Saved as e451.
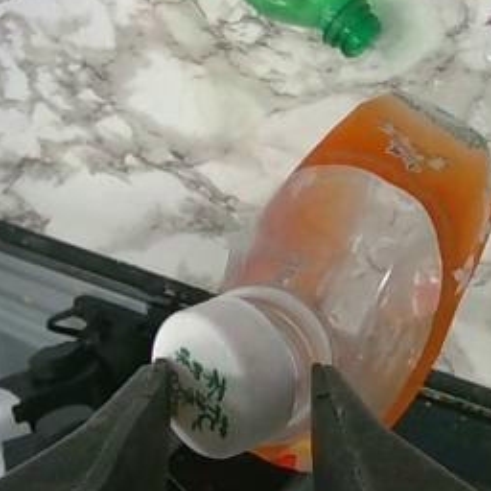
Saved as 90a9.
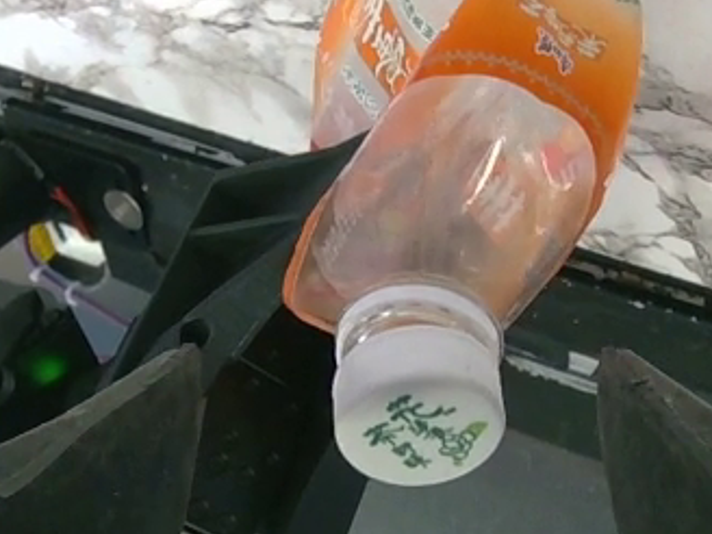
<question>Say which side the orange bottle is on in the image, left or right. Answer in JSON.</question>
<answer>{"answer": "right"}</answer>
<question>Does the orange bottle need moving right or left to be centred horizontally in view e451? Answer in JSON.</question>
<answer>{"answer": "left"}</answer>
